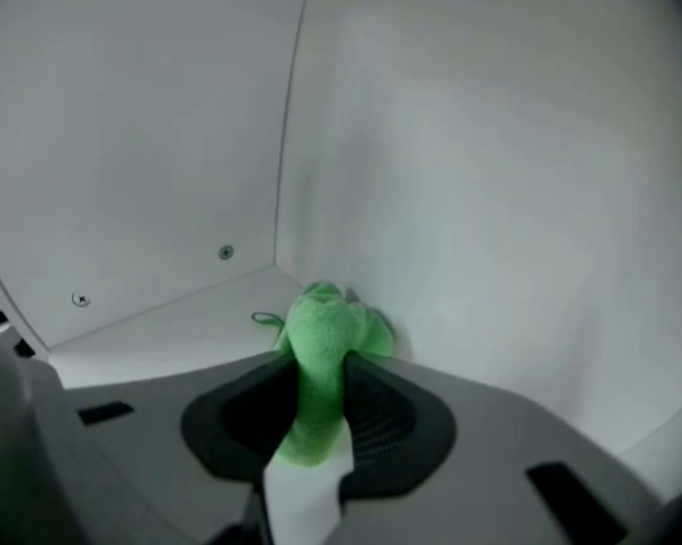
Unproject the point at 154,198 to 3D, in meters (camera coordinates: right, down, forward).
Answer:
(-0.128, -0.049, 0.096)

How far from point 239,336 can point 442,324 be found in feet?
0.492

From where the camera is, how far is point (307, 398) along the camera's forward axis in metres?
0.100

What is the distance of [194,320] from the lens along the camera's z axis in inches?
5.58

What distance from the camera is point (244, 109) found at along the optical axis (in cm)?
11.1

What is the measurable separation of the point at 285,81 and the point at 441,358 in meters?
0.249

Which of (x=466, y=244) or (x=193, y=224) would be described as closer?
(x=466, y=244)

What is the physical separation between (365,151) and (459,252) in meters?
0.085

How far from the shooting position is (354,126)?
0.112 meters

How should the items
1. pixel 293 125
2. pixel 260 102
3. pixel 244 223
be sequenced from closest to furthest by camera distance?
1. pixel 260 102
2. pixel 293 125
3. pixel 244 223

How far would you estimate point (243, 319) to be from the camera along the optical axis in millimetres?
159

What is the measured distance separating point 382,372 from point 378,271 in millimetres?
75

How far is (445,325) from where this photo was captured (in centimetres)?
12.3

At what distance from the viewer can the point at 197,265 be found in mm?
151

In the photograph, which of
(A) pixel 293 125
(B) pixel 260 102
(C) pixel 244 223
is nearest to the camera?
(B) pixel 260 102

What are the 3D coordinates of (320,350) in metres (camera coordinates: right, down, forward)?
(-0.010, 0.041, 0.102)

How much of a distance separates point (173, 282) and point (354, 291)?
15.8 cm

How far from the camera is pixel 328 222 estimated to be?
0.515ft

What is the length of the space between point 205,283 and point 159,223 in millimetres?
76

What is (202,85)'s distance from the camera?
0.257ft

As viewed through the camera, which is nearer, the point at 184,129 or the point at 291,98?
the point at 184,129

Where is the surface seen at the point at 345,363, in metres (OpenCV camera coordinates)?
(0.003, 0.049, 0.102)
